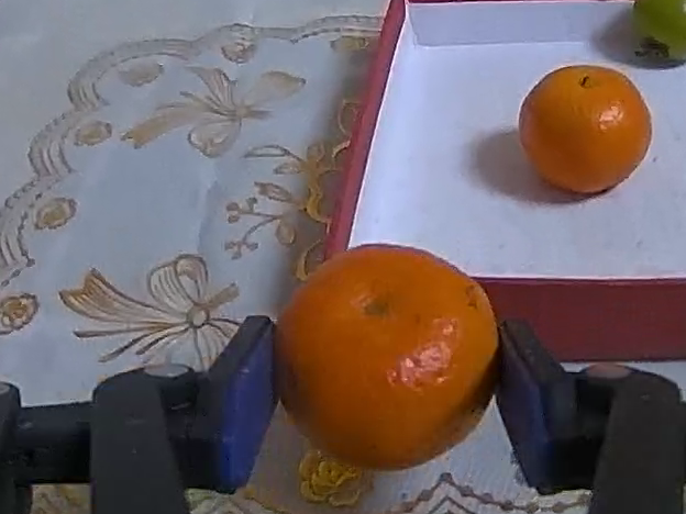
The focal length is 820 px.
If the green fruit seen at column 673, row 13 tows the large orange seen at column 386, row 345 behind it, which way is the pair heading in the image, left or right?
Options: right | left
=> right
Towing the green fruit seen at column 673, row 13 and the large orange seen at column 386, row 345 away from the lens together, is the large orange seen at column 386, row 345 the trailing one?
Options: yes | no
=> yes
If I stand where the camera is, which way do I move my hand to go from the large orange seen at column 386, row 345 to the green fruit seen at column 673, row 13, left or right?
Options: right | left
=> right
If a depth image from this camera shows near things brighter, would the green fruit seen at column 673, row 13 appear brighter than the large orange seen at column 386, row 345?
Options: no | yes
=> no
